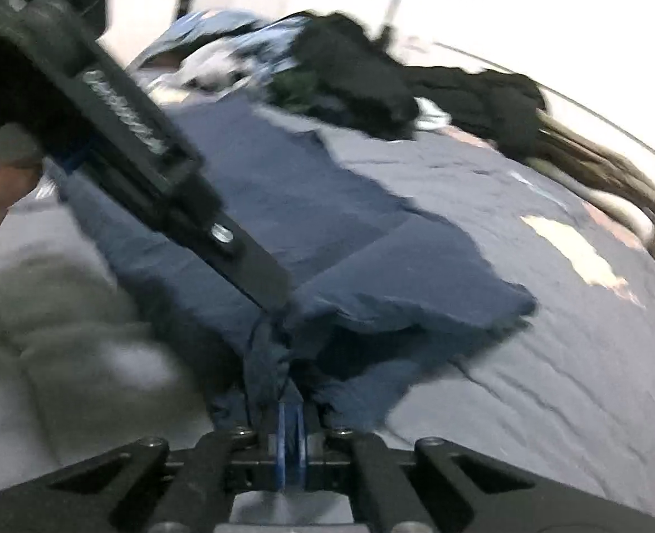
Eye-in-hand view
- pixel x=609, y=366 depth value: 13 in.
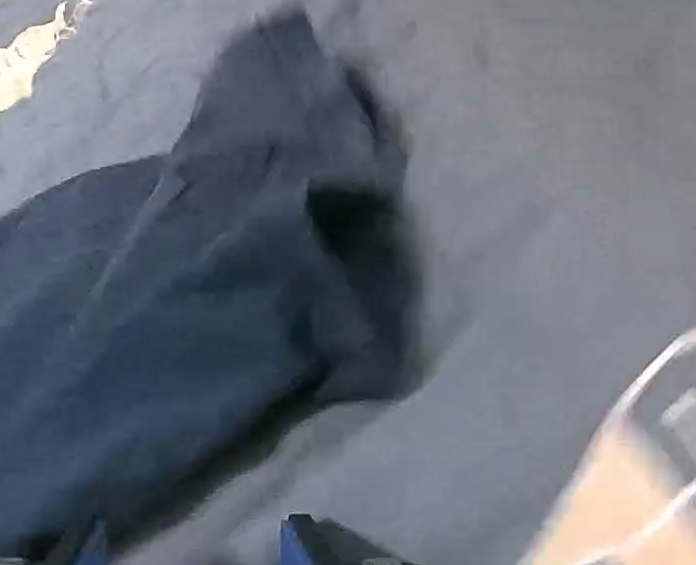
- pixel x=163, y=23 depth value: 17 in.
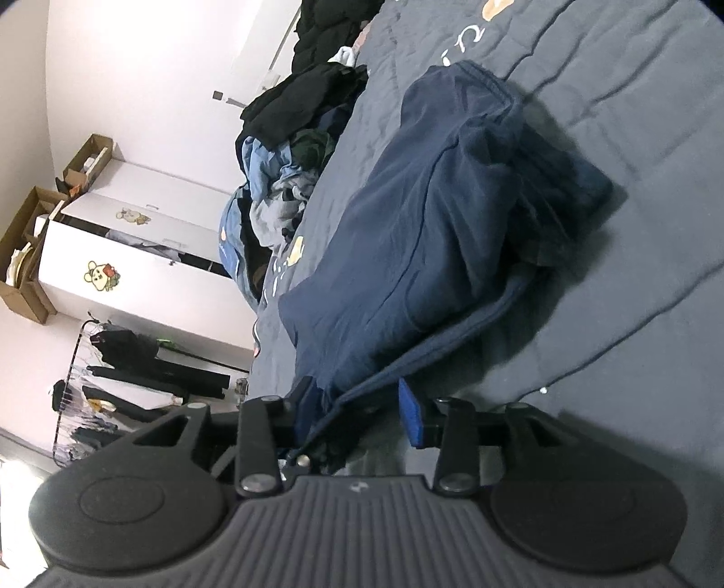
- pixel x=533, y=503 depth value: 2 in.
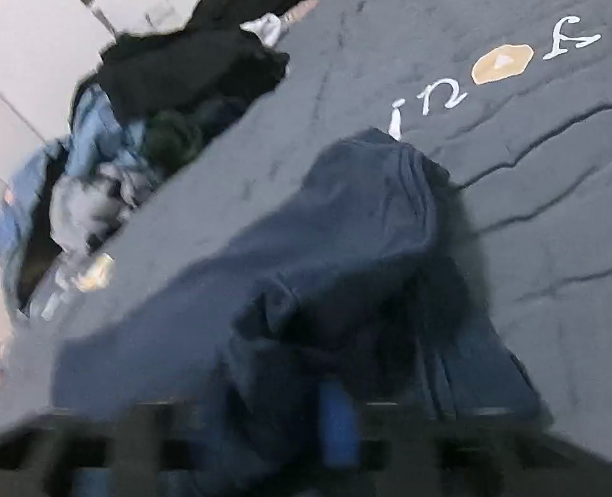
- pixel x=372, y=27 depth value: 25 in.
